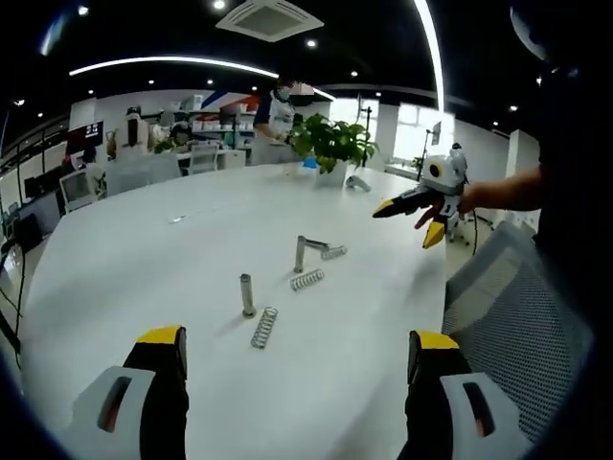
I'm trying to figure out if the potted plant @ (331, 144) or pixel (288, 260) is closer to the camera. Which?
pixel (288, 260)

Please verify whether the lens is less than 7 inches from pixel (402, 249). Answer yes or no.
no

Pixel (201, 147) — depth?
93.2 inches

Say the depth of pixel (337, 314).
9.3 inches

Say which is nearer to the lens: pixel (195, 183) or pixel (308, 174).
pixel (195, 183)

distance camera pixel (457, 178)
10.2 inches

